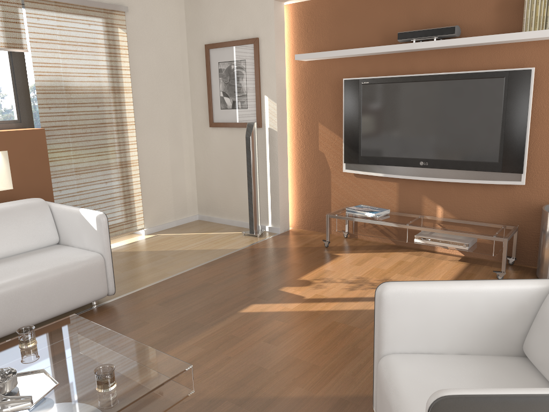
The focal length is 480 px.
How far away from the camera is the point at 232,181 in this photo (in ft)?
17.4

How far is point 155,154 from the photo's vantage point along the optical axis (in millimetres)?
5145

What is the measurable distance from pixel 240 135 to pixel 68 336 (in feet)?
10.5

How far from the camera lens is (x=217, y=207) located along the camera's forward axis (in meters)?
5.53

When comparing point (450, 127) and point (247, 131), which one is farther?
point (247, 131)

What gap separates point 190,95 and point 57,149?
5.68ft

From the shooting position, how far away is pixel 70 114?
431cm

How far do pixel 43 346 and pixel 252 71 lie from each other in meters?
3.44

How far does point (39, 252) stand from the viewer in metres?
3.37

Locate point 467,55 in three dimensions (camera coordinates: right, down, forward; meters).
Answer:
(1.56, -1.21, 3.84)

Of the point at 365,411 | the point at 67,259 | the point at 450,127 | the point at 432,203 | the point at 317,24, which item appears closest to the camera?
the point at 365,411

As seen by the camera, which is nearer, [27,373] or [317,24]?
[27,373]

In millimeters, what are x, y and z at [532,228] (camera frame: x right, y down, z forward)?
(2060, 182, 3793)

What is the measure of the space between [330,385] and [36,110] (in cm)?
360

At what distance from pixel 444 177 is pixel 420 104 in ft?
2.14

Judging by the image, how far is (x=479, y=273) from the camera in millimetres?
3742

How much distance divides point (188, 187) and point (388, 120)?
2485mm

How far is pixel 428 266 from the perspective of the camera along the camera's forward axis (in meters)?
3.92

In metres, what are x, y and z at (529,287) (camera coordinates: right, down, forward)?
(0.98, 0.31, 1.83)

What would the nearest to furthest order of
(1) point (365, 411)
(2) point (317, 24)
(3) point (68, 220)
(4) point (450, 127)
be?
(1) point (365, 411) < (3) point (68, 220) < (4) point (450, 127) < (2) point (317, 24)

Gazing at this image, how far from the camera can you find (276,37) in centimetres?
464

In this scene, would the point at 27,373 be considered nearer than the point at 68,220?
Yes

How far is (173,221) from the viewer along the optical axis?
5.45 meters
